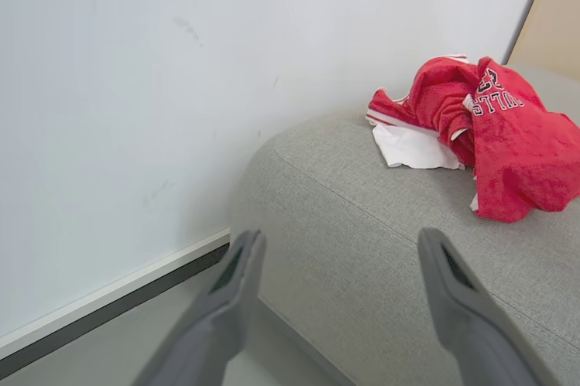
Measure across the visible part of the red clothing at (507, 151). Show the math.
True size ~ 23.1 cm
Endpoints: (414, 80), (571, 200)
Apparent size = sqrt((571 - 414)**2 + (200 - 80)**2) = 198 px
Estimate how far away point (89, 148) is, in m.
0.46
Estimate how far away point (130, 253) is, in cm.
58.9
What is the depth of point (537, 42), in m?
1.41
